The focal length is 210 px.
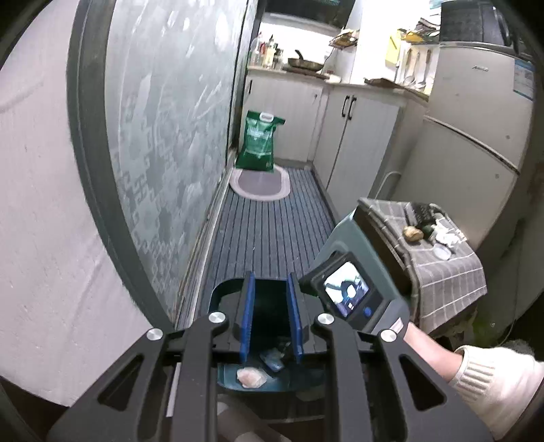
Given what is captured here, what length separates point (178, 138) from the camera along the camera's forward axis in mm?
368

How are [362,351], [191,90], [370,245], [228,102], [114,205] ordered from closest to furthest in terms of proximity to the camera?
1. [362,351]
2. [114,205]
3. [370,245]
4. [191,90]
5. [228,102]

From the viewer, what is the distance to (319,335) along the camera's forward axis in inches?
2.86

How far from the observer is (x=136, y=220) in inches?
10.13

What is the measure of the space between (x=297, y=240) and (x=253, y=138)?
0.800 meters

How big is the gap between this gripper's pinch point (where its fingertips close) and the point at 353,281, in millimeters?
110

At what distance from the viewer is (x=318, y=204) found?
48.45 inches

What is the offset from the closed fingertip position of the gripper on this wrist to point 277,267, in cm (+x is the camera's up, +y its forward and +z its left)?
(-13.1, 68.1, -3.2)

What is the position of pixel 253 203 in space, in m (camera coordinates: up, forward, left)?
(0.120, 1.126, 0.087)

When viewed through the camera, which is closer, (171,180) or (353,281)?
(353,281)

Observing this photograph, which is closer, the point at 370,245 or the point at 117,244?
the point at 117,244

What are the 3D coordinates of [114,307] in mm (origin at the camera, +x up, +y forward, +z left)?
(-76, 144, 144)

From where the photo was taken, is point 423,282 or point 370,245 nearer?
point 423,282

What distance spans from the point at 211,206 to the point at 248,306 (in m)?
0.792

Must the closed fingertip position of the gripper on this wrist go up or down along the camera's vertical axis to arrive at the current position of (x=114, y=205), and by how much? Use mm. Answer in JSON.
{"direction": "up", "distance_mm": 58}

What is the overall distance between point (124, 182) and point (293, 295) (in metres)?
0.240

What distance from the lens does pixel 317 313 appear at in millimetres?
87

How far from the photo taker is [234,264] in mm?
788

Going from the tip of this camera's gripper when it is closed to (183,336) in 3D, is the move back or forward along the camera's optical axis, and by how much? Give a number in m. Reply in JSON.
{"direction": "back", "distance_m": 0.061}

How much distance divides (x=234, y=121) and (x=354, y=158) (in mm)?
945

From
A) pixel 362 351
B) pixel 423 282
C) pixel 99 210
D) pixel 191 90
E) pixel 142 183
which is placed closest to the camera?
pixel 362 351

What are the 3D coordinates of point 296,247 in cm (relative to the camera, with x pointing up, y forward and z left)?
(-9.4, 91.5, -12.0)

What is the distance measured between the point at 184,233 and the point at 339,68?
5.864 ft

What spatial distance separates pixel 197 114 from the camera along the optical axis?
450 millimetres

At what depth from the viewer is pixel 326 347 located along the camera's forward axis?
6.6 cm

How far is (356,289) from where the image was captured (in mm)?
190

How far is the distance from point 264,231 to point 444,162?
78.1 cm
